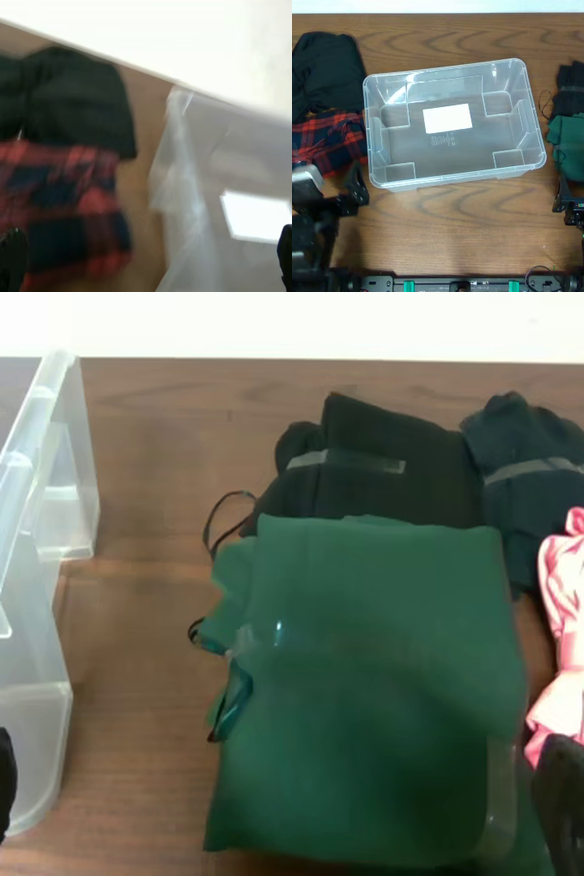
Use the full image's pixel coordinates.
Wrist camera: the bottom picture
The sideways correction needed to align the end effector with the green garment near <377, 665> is 4 centimeters right.
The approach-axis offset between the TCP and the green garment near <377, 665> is 11 centimeters.
